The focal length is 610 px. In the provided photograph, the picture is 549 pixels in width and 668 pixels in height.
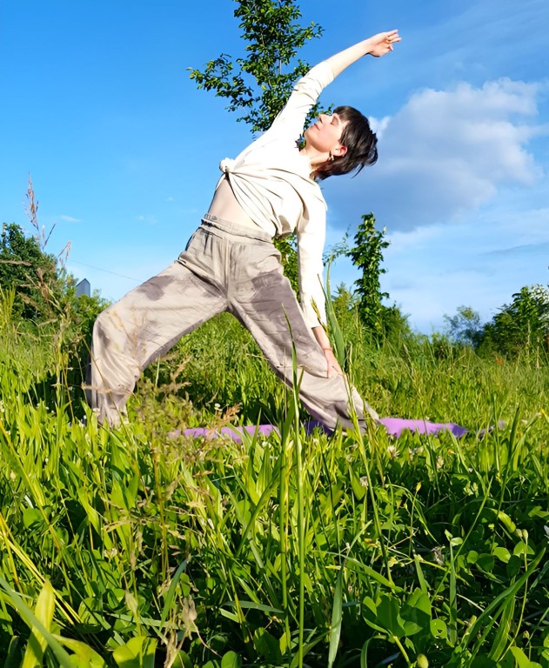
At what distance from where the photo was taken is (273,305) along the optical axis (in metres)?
3.32

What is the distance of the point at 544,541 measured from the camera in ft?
5.56

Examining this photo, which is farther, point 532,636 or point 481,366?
point 481,366

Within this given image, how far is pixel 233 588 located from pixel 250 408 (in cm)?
287

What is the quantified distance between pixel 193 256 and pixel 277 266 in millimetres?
467

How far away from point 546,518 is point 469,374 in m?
4.09

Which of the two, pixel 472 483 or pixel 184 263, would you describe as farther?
pixel 184 263

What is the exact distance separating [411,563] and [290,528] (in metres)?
0.34

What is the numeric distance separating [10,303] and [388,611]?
5.09 m

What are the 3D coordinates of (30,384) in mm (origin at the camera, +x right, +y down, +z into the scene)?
(-1614, 331, 4062)

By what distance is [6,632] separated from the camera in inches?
54.1

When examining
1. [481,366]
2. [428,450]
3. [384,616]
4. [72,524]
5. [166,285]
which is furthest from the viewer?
[481,366]

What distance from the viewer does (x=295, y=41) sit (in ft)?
36.5

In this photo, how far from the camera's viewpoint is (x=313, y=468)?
6.81 feet

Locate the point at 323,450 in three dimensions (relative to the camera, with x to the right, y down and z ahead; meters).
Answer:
(0.18, 0.43, 2.25)

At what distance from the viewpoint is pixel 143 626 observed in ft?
4.38

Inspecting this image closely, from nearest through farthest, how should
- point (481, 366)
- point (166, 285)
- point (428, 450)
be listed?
point (428, 450), point (166, 285), point (481, 366)

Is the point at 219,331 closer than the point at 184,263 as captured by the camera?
No

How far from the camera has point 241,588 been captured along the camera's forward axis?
1432mm

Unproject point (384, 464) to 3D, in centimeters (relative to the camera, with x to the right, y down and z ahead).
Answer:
(39, 46, 217)

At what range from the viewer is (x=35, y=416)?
248 centimetres

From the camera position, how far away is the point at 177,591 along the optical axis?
4.60ft

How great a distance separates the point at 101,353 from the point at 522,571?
2.28 m
